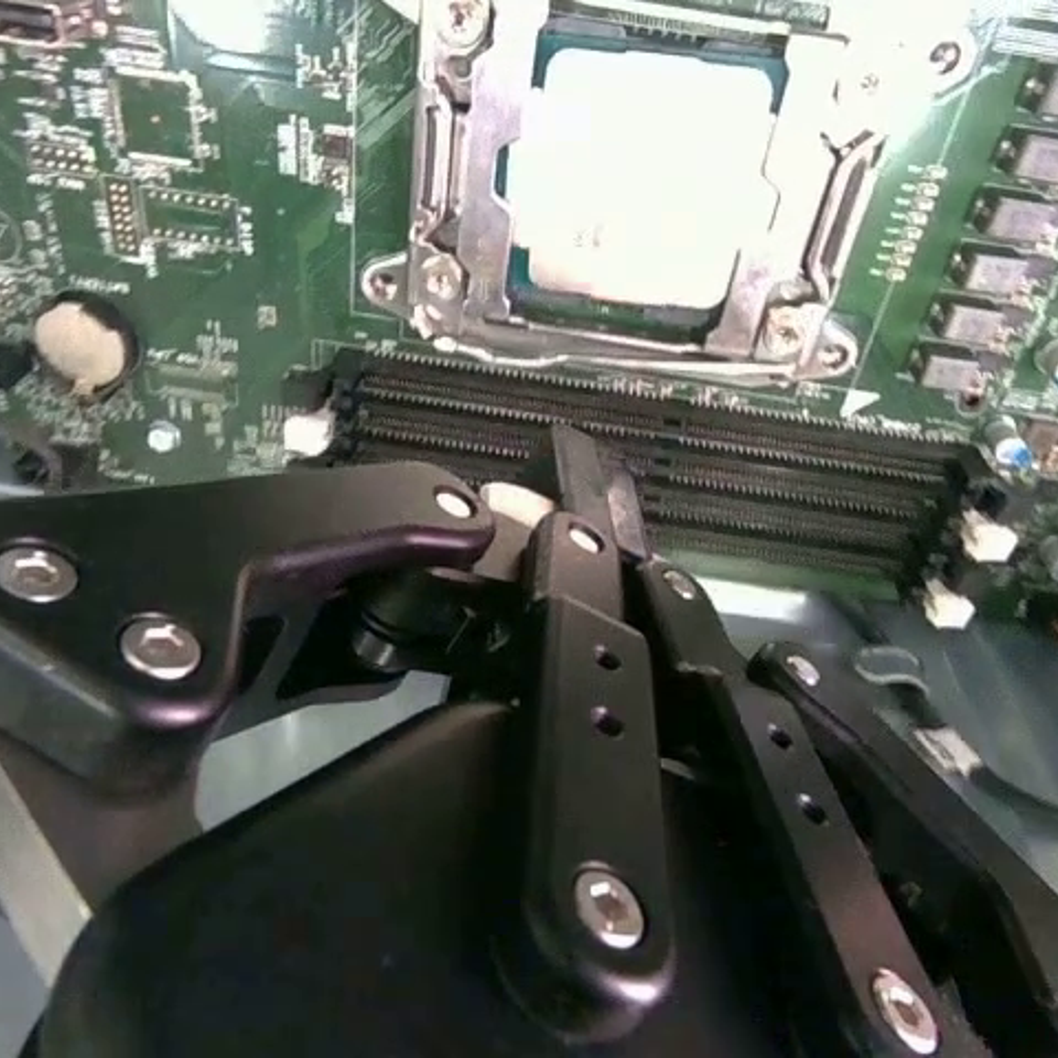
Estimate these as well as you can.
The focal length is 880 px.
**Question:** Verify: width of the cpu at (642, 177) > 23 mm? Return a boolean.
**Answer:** True

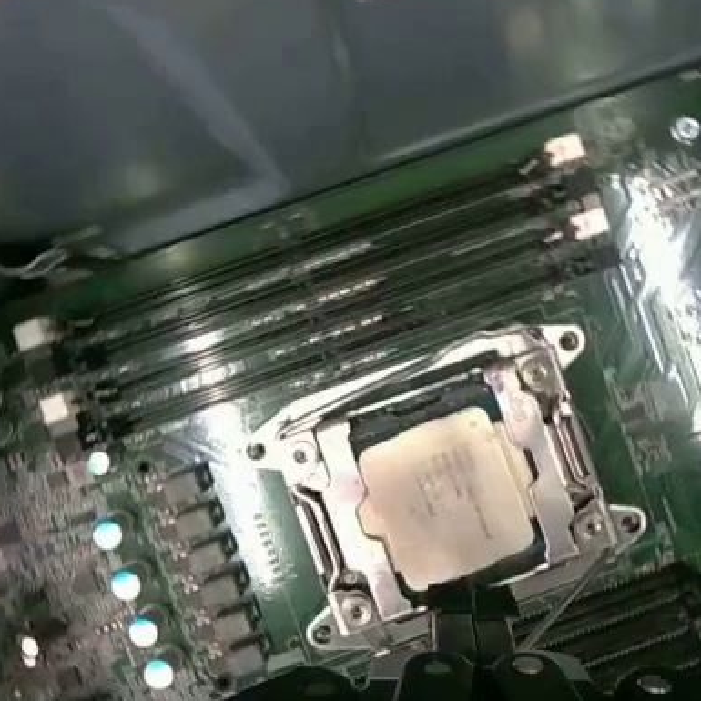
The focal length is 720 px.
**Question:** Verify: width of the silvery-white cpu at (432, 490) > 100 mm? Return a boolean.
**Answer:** False

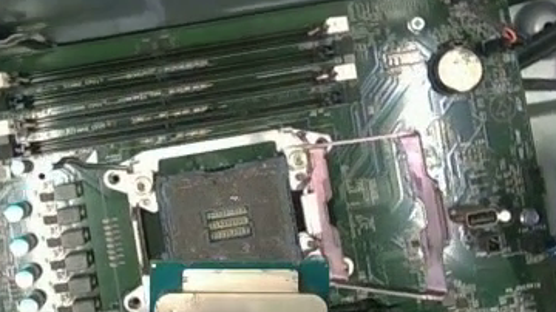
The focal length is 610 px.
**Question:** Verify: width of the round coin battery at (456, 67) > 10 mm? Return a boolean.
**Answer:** True

